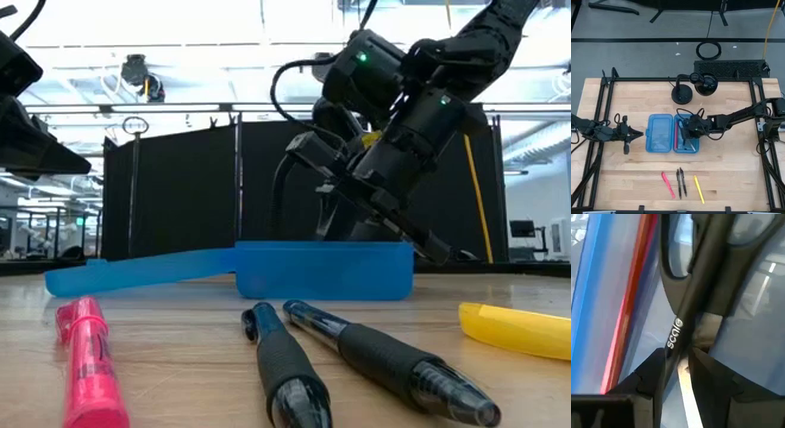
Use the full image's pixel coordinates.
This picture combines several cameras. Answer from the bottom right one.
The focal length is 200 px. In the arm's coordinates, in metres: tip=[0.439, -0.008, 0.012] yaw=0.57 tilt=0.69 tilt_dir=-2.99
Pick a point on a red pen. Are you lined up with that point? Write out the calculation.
Red pen: pixel (628, 315)
Spot straight below the gripper: (676, 355)
Offset right in the picture: about -0.043 m
Offset up in the picture: about 0.020 m
Picture right, in the arm's axes = (cos(yaw), sin(yaw)) = (cos(0.57), sin(0.57)) = (0.842, 0.540)
Picture up, in the arm's axes = (-sin(yaw), cos(yaw)) = (-0.540, 0.842)
Move = offset right * picture right + offset up * picture up = -0.043 * (0.842, 0.540) + 0.020 * (-0.540, 0.842) = (-0.047, -0.006) m
Goal = tip + move = (0.439, -0.008) + (-0.047, -0.006) = (0.392, -0.014) m
Length of the move = sqrt((-0.047)^2 + (-0.006)^2) = 0.047 m
Lined up (within 0.02 m)? 0.047 >= 0.02, so no
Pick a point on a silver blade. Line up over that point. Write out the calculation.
Silver blade: pixel (688, 396)
Spot straight below the gripper: (676, 355)
Offset right in the picture: about 0.005 m
Offset up in the picture: about -0.026 m
Picture right, in the arm's axes = (cos(yaw), sin(yaw)) = (cos(0.57), sin(0.57)) = (0.842, 0.540)
Picture up, in the arm's axes = (-sin(yaw), cos(yaw)) = (-0.540, 0.842)
Move = offset right * picture right + offset up * picture up = 0.005 * (0.842, 0.540) + (-0.026) * (-0.540, 0.842) = (0.018, -0.019) m
Goal = tip + move = (0.439, -0.008) + (0.018, -0.019) = (0.457, -0.027) m
Length of the move = sqrt(0.018^2 + (-0.019)^2) = 0.026 m
Already lined up (within 0.02 m)? 0.026 >= 0.02, so no
